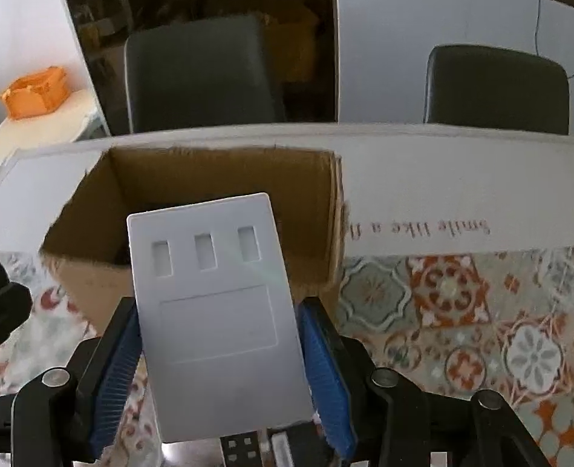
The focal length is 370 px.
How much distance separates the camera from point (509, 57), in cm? 58.7 cm
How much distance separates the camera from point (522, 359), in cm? 33.3 cm
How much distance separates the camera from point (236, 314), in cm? 11.0 cm
